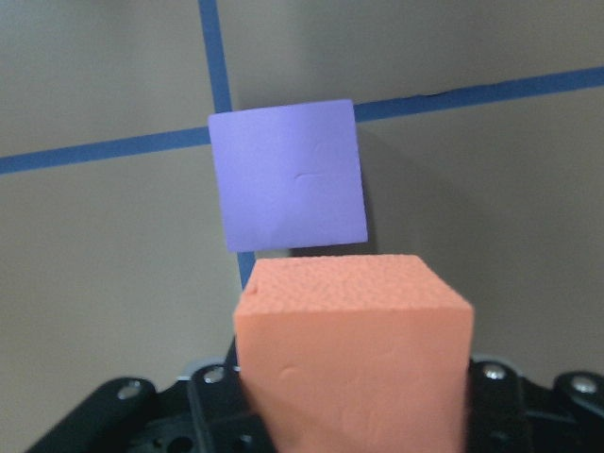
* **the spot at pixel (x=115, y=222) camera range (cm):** 25.6
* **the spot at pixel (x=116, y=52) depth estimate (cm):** 24.6
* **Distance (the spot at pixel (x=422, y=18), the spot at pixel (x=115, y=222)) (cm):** 20.4
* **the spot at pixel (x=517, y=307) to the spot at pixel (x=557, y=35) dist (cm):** 14.4
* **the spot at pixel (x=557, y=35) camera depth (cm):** 22.5
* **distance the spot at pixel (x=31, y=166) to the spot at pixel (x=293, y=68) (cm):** 16.3
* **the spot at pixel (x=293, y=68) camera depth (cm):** 23.8
